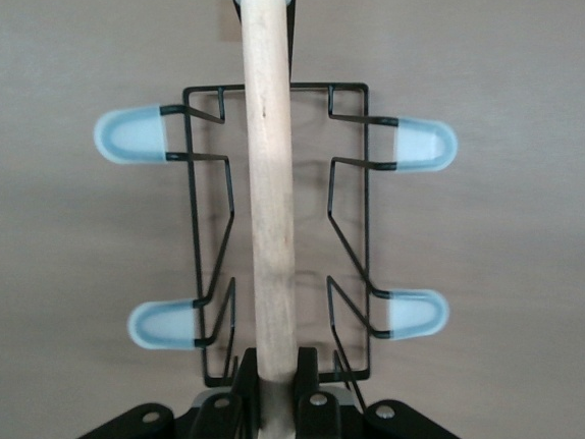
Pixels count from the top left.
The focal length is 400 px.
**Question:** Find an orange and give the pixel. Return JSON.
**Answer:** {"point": null}

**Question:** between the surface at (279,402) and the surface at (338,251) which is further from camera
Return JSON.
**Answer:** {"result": "surface at (338,251)"}

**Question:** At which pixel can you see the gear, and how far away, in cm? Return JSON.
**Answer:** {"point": null, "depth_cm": null}

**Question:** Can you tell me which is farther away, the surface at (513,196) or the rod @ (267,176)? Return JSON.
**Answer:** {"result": "surface at (513,196)"}

